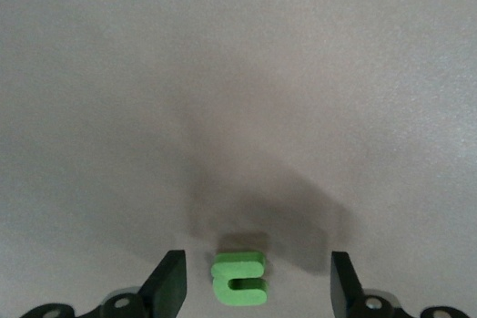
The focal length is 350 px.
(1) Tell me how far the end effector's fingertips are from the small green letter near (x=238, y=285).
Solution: 9 millimeters
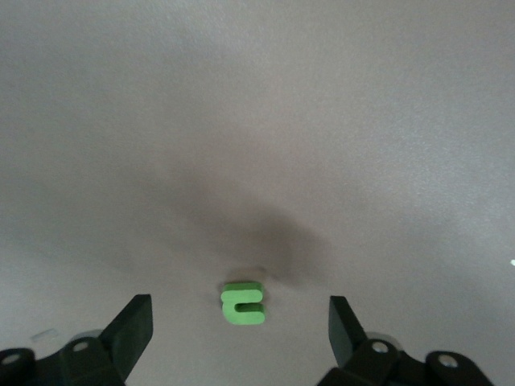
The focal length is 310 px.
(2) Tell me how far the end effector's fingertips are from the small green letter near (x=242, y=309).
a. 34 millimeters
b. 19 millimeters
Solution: b. 19 millimeters
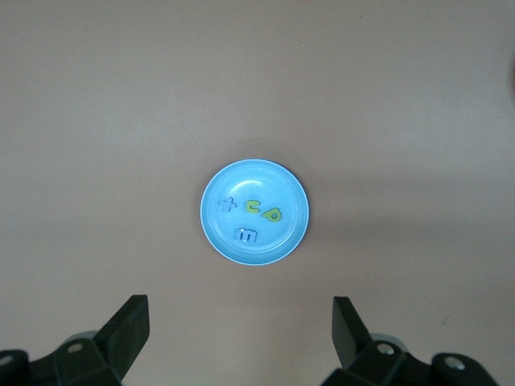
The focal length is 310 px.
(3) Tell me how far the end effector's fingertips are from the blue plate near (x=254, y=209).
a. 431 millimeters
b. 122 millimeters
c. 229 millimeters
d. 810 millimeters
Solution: a. 431 millimeters
